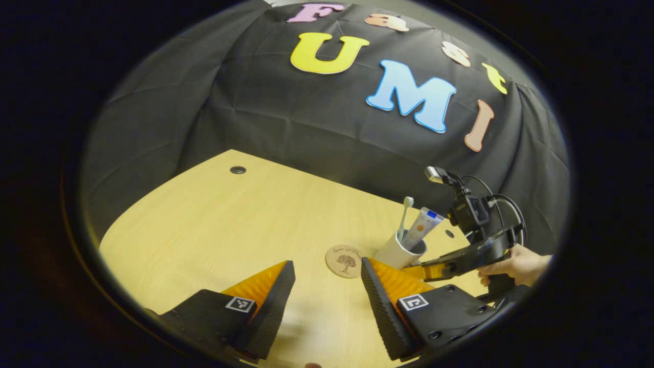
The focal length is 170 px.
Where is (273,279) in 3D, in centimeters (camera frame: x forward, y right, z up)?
(10.3, -4.1, -7.8)

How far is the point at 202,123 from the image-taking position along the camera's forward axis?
79.0cm

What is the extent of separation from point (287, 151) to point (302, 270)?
0.686m

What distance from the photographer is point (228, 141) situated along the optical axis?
83.0 cm

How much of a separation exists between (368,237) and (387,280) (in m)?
0.352

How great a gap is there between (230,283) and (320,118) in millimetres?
779

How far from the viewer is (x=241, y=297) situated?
0.237 ft

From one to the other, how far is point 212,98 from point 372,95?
3.182ft

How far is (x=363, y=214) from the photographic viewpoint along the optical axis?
539 millimetres

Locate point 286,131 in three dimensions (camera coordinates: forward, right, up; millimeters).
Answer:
(763, -205, 335)

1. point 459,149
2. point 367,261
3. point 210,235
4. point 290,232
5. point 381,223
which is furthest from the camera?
point 459,149

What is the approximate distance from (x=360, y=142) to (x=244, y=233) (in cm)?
65.4

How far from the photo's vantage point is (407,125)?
659 millimetres

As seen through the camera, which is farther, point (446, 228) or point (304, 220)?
point (446, 228)

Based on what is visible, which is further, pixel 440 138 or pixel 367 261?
pixel 440 138

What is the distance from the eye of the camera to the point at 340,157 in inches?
30.92

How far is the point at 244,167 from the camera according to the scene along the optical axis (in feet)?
1.914

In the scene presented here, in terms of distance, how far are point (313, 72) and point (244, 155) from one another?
573 millimetres

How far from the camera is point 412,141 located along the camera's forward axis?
0.688m

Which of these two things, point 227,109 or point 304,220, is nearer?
point 304,220

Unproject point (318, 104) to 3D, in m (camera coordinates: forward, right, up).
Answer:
(0.683, -0.042, 0.462)

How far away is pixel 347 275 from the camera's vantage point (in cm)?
29.3

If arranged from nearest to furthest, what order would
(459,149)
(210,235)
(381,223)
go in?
(210,235)
(381,223)
(459,149)
